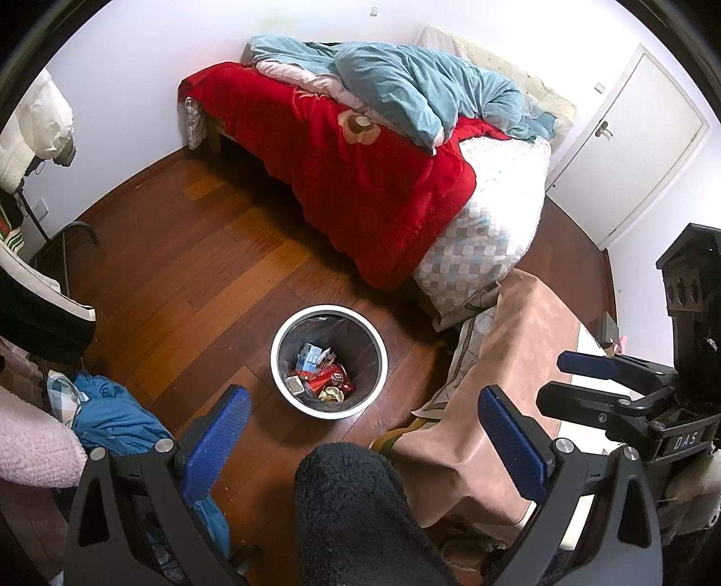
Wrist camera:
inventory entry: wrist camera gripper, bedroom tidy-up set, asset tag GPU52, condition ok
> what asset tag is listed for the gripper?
the asset tag listed is GPU52.
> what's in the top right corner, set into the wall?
a closed white door
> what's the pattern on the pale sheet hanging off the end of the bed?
it has small grey and beige squares on a white background.
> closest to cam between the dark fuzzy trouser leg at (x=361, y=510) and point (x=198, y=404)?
The dark fuzzy trouser leg at (x=361, y=510).
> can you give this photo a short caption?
gripper over a bin in a messy bedroom
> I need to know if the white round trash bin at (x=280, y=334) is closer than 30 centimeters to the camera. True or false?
False.
